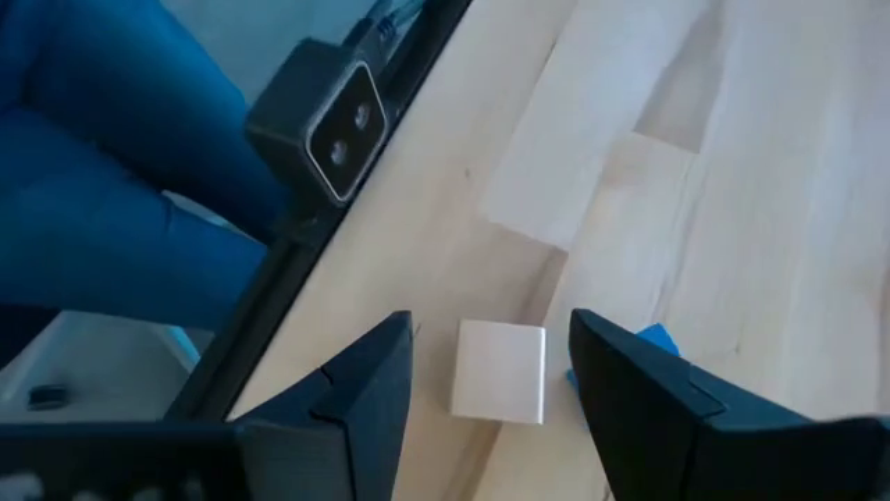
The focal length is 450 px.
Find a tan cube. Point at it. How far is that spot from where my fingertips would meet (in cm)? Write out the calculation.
Where the fingertips would meet: pixel (494, 328), depth ≈ 10.9 cm
Tan cube: pixel (502, 372), depth ≈ 14.5 cm
Ahead = object depth − fingertip depth = 14.5 − 10.9 = 3.6 cm
Right of the fingertips ≈ 0.6 cm
Down from the fingertips ≈ 2.0 cm
Total distance = √(ahead² + right² + down²) = √(3.6² + 0.6² + 2.0²) = 4.2 cm
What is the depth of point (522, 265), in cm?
18.9
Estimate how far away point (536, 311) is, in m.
0.182
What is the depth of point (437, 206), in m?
0.199
